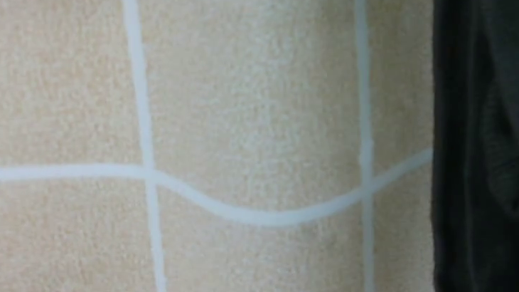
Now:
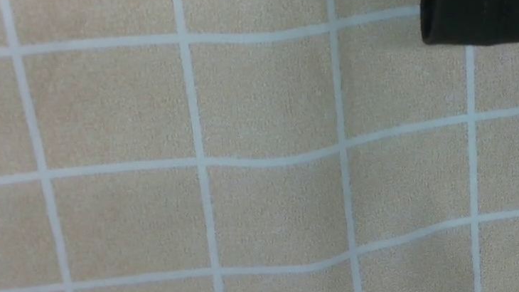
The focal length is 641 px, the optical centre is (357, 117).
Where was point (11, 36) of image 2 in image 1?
out of view
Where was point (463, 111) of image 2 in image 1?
out of view
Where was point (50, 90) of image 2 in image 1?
out of view
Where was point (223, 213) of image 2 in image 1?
out of view
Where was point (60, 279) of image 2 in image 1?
out of view
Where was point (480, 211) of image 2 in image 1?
out of view
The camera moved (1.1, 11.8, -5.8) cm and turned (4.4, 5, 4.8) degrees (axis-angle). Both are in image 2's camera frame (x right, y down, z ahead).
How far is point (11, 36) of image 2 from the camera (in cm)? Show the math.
Same point in image 1: out of view, so can't triangulate
Estimated depth ≈ 18.5 cm
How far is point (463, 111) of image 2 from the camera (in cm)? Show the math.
Same point in image 1: out of view, so can't triangulate
Estimated depth ≈ 21.8 cm
